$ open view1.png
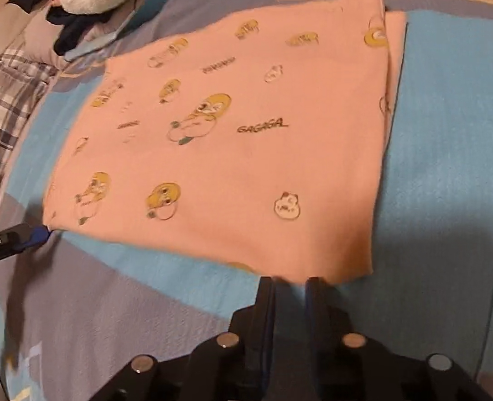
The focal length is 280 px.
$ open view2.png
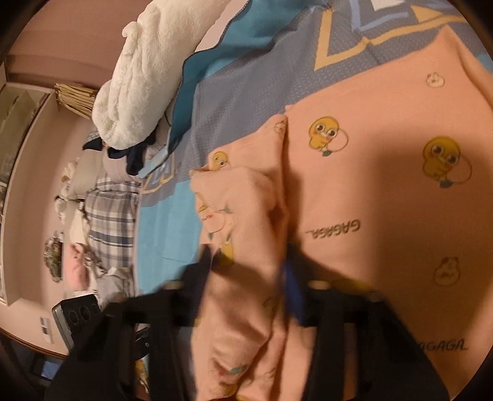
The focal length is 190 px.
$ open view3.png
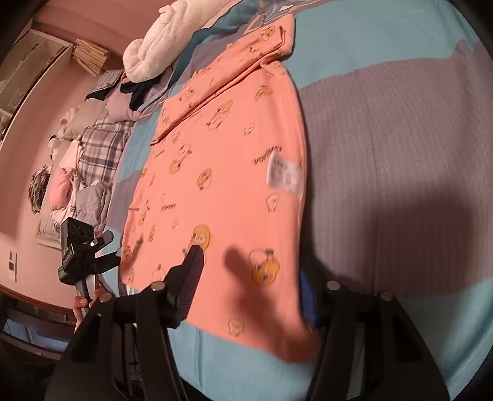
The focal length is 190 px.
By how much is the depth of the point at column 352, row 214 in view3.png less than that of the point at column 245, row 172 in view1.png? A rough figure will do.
6 centimeters.
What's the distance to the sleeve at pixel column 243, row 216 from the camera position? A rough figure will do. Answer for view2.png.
11 centimeters.
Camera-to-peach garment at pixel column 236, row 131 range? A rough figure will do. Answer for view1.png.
17 centimeters.
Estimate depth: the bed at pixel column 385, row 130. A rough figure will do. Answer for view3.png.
9 centimeters.
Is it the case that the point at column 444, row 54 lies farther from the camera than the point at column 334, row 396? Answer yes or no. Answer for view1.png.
Yes.
